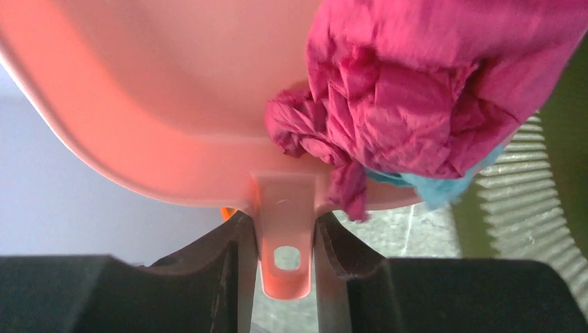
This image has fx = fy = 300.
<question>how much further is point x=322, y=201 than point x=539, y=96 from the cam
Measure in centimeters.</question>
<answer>4.2</answer>
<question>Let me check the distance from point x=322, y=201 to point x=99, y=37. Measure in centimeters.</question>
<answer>9.1</answer>
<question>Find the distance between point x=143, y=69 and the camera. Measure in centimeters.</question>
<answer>10.3</answer>
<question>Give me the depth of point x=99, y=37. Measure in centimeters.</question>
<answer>9.2</answer>
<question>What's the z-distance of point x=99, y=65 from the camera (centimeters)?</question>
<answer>9.5</answer>
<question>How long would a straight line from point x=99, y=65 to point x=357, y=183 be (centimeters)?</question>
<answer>9.2</answer>
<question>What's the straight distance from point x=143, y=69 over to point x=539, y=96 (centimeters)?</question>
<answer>11.8</answer>
